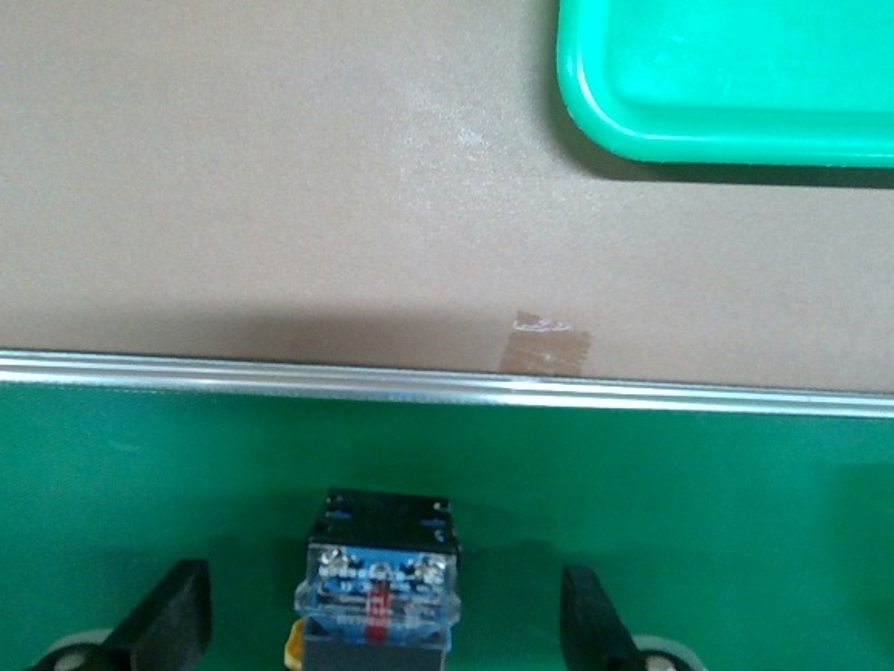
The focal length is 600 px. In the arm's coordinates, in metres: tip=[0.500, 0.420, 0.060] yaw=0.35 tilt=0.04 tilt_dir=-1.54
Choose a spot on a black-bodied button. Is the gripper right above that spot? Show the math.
Black-bodied button: at (379, 597)
Where the gripper would land: (391, 579)
Gap right in the image ≈ 0.000 m
Gap up in the image ≈ 0.015 m (as if seen from straight overhead; perspective puts the point's pixel below the landing spot)
Image right, in the arm's axes = (cos(yaw), sin(yaw)) = (cos(0.35), sin(0.35)) = (0.939, 0.343)
Image up, in the arm's axes = (-sin(yaw), cos(yaw)) = (-0.343, 0.939)
Move = gap right · image right + gap up · image up = 0.000 · (0.939, 0.343) + 0.015 · (-0.343, 0.939) = (-0.005, 0.014) m
Goal = tip + move = (0.500, 0.420) + (-0.005, 0.014) = (0.495, 0.434) m
Length of the move = √((-0.005)² + 0.014²) = 0.015 m
Lined up (within 0.02 m)? 0.015 < 0.02, so yes
